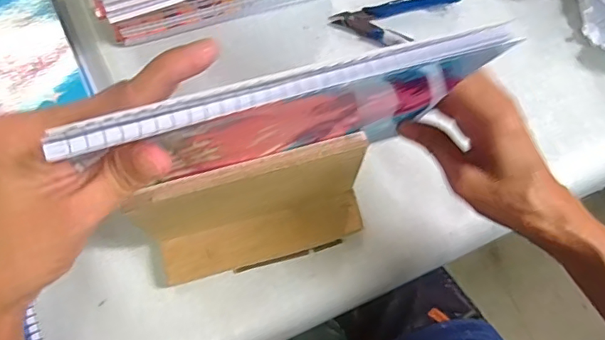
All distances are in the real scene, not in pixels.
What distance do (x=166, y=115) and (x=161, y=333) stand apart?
0.247 m

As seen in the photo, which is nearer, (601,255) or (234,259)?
(601,255)

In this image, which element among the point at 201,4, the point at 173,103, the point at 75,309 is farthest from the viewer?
the point at 201,4

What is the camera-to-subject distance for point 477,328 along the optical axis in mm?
528

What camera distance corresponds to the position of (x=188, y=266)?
38.6 centimetres

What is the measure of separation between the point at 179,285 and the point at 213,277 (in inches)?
1.05

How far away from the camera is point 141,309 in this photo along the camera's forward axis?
0.381 metres

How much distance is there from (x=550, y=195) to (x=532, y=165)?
22 millimetres

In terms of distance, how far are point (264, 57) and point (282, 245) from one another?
172 mm

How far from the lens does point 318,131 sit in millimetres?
302

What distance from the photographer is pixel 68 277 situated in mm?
385

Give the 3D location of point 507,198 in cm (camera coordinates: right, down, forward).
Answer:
(11.9, 1.6, 29.0)

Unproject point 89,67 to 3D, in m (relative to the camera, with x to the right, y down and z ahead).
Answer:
(-0.189, -0.090, 0.443)

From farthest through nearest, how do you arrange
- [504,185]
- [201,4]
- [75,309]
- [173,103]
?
[201,4]
[75,309]
[504,185]
[173,103]

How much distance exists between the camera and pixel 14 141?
188 millimetres

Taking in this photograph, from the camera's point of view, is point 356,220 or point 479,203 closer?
point 479,203

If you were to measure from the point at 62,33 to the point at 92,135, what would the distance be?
30.2cm

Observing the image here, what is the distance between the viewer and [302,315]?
39.7 centimetres

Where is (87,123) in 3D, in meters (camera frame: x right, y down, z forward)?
(-0.076, -0.016, 0.177)

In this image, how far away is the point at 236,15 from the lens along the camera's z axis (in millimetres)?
453

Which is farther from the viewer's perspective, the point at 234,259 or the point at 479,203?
the point at 234,259

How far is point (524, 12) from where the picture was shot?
0.476 meters

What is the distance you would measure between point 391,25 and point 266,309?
0.894 feet
